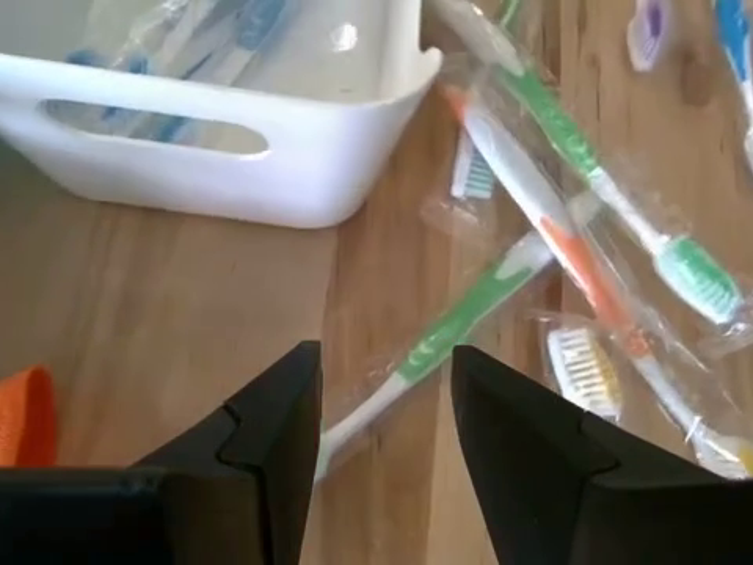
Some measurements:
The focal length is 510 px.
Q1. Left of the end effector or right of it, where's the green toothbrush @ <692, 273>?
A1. right

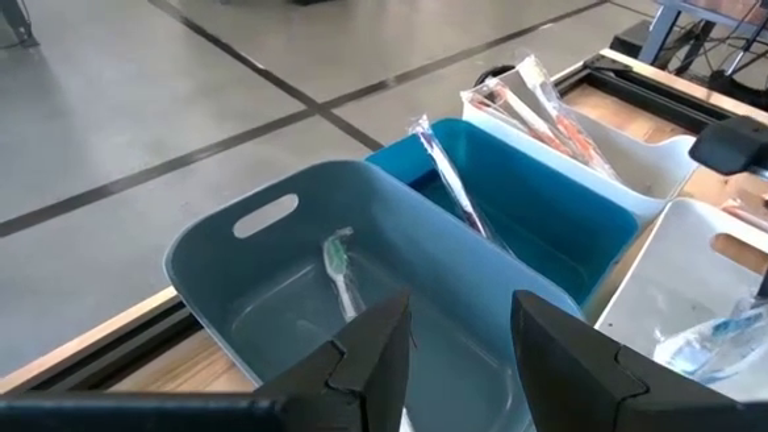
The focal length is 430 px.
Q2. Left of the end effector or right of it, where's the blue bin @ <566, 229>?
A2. right

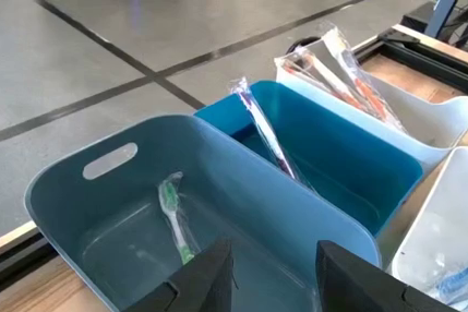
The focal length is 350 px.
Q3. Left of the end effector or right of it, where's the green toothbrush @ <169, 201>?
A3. left

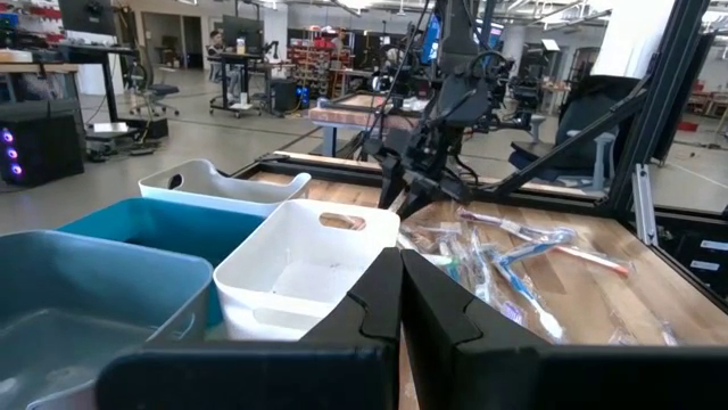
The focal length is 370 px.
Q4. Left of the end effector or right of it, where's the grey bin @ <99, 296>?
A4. left

